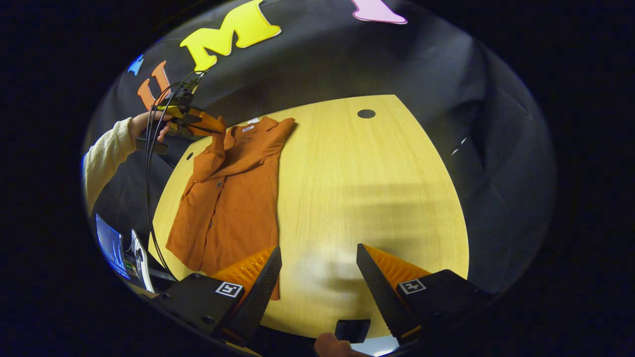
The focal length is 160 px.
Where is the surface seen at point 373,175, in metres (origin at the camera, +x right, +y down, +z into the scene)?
(0.107, -0.015, 0.298)

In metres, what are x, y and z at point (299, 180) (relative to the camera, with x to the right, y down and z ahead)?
(-0.041, -0.004, 0.341)

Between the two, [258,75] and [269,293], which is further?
[258,75]

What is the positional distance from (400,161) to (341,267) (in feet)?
0.843

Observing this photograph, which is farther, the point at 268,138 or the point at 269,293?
the point at 268,138

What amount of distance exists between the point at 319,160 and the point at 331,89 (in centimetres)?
34.1

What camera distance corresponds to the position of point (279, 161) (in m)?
0.396

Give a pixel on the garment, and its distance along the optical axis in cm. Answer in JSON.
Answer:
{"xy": [228, 198], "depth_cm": 35.5}

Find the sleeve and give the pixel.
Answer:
[211, 153]

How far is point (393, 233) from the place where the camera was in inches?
8.90

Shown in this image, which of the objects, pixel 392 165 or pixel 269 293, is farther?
pixel 392 165

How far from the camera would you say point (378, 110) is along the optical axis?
420 mm

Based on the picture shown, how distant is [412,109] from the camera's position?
0.497 meters

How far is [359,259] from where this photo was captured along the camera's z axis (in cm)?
13.5

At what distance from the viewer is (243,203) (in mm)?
336

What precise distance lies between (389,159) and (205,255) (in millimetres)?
492

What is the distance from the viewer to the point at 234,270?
88 millimetres

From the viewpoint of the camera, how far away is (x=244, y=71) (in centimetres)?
35.7

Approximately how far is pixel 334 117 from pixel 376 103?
15.9 centimetres
